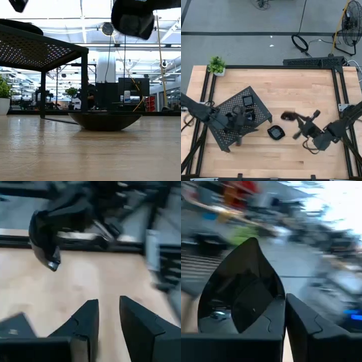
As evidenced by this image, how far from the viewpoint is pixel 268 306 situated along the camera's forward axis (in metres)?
0.083

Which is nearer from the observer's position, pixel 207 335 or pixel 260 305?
pixel 207 335

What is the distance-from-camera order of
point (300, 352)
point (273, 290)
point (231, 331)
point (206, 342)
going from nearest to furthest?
point (206, 342)
point (300, 352)
point (273, 290)
point (231, 331)

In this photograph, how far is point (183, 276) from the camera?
0.735 feet

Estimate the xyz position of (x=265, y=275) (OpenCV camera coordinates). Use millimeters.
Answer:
(-5, 3, 124)

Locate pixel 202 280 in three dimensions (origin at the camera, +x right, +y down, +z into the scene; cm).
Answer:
(-10.1, 1.4, 23.5)

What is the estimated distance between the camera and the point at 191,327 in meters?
0.335

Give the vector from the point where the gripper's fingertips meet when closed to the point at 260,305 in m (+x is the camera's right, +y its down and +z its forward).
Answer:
(-0.016, 0.008, 0.018)

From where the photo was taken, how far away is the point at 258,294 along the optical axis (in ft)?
0.418

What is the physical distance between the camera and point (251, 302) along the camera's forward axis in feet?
0.429

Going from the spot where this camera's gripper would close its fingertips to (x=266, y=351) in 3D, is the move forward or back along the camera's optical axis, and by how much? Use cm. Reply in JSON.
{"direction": "back", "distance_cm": 7.4}

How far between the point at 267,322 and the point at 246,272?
0.072 m

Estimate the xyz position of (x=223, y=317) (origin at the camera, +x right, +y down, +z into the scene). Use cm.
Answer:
(-4.3, 4.2, 14.3)

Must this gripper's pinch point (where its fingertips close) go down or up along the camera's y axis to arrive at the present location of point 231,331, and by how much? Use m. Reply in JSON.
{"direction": "down", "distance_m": 0.033}

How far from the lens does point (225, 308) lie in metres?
0.142

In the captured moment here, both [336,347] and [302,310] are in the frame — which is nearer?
[336,347]

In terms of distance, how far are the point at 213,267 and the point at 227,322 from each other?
0.163 m

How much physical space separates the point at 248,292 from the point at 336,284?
2.835 metres

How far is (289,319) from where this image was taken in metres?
0.087

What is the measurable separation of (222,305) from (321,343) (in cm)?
11.0

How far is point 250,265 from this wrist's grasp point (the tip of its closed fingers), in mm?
40

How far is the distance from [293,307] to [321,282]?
9.726 feet

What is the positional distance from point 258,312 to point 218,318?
42 mm

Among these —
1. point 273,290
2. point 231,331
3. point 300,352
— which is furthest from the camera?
point 231,331

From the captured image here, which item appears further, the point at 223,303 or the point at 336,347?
the point at 223,303

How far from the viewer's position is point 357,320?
228.8 cm

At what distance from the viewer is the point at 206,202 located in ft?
6.783
